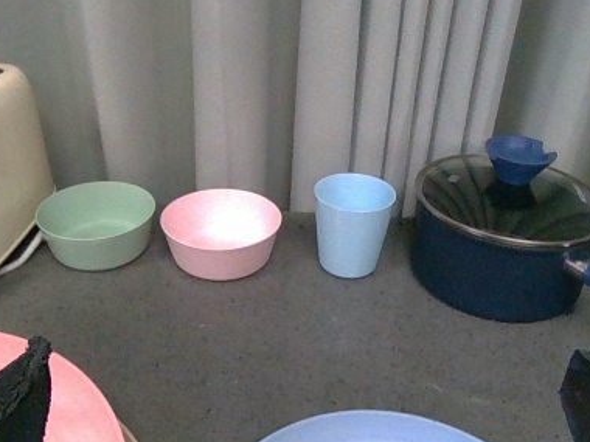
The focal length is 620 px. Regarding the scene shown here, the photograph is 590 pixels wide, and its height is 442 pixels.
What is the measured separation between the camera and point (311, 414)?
1.489ft

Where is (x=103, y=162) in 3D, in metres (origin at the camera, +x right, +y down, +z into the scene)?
(-0.230, -0.071, 0.728)

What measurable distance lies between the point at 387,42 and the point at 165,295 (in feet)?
1.048

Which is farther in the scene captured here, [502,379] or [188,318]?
[188,318]

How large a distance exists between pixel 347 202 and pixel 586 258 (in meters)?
0.222

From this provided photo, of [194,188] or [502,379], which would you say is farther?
[194,188]

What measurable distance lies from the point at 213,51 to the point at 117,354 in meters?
0.308

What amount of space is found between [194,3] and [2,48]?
0.222 meters

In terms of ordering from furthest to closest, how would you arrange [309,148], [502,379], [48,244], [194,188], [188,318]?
[194,188] > [309,148] > [48,244] > [188,318] > [502,379]

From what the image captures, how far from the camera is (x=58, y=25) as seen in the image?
65.1cm

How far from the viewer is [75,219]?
0.650m

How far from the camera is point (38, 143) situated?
0.647 metres

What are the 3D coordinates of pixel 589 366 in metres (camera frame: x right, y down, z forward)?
(0.045, 0.022, 0.097)

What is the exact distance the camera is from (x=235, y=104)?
2.109ft

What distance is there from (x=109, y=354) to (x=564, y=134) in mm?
494

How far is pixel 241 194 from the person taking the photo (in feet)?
2.141

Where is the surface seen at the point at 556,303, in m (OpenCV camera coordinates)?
(0.228, 0.072, 0.554)

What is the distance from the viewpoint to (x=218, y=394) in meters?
0.465

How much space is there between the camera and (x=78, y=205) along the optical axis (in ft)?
2.150

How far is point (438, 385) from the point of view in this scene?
48.7 centimetres

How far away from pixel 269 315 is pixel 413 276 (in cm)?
15.6

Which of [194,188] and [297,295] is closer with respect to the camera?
[297,295]

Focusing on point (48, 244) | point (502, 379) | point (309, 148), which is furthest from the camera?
point (309, 148)
